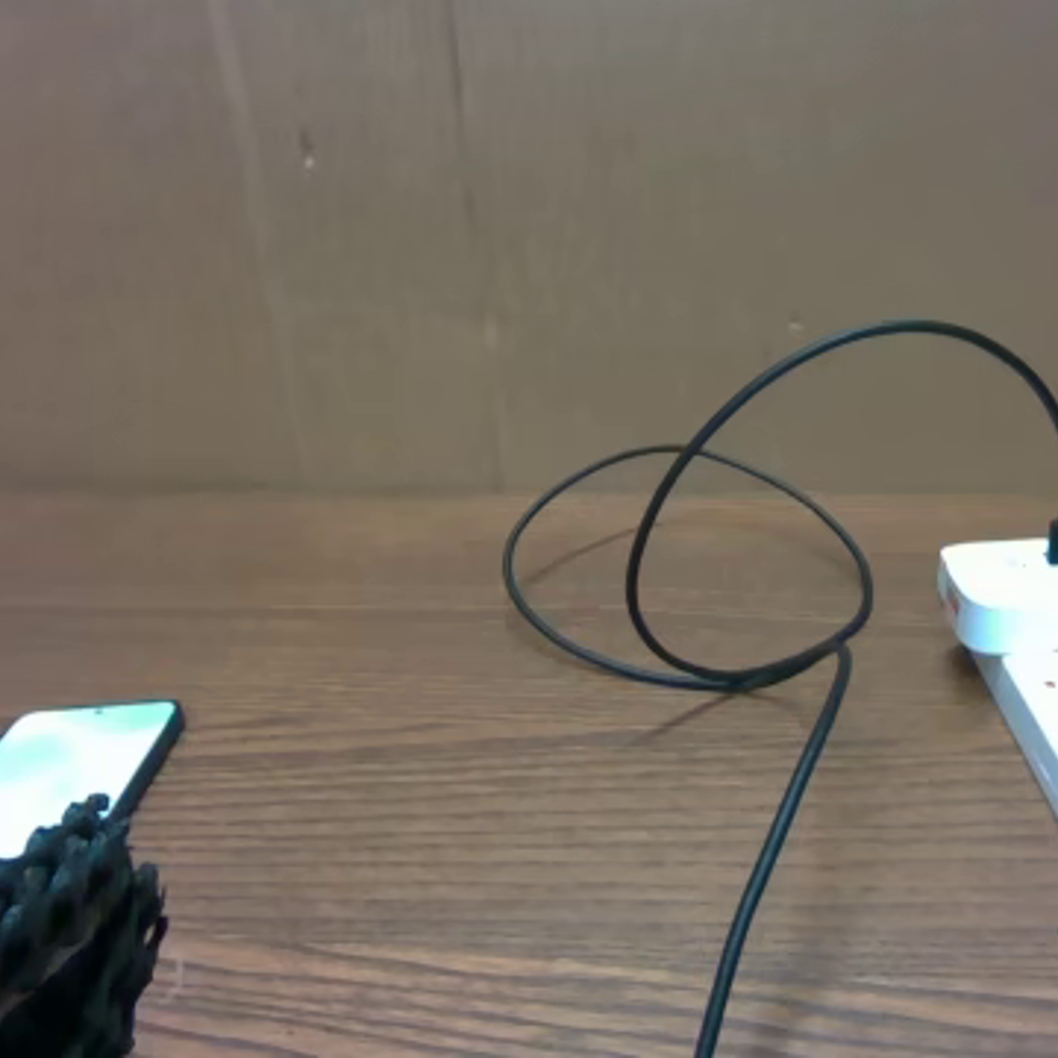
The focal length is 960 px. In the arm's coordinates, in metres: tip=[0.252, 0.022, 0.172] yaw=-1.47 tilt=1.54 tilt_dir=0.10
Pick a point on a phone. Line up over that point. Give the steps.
Phone: at (69, 753)
Spot straight below the gripper: below the picture
Error right in the picture: about -0.250 m
Error up in the picture: about 0.244 m
Picture right, in the arm's axes = (cos(yaw), sin(yaw)) = (cos(-1.47), sin(-1.47)) = (0.101, -0.995)
Picture up, in the arm's axes = (-sin(yaw), cos(yaw)) = (0.995, 0.101)
Move = error right * picture right + error up * picture up = -0.250 * (0.101, -0.995) + 0.244 * (0.995, 0.101) = (0.218, 0.273) m
New position = tip + move = (0.252, 0.022) + (0.218, 0.273) = (0.470, 0.295) m
Length of the move = sqrt(0.218^2 + 0.273^2) = 0.349 m
Lined up before the move (within 0.02 m)? 0.349 >= 0.02, so no
